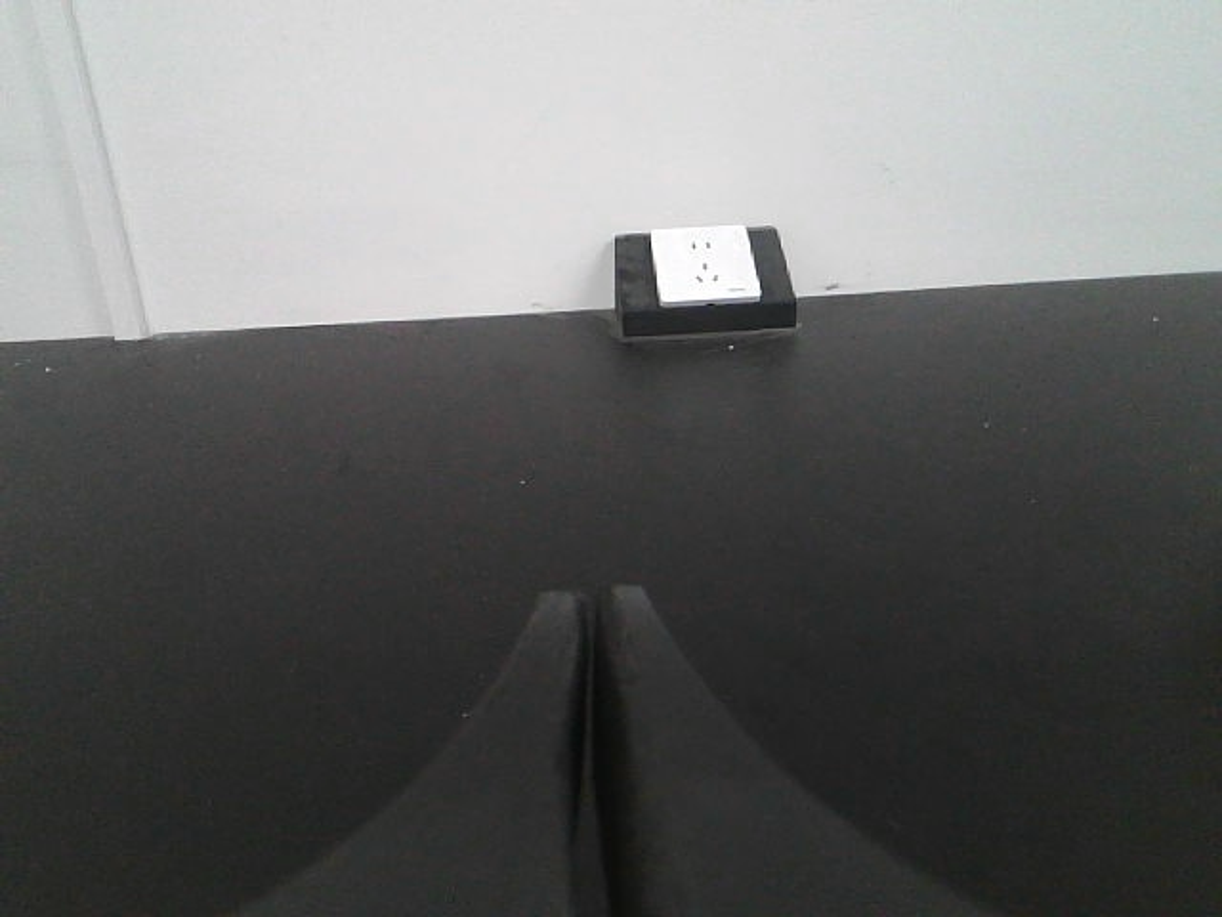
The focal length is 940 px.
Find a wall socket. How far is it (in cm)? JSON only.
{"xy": [701, 262], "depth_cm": 80.8}
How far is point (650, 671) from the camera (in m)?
0.094
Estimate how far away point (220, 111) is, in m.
0.778
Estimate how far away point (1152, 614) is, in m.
0.403
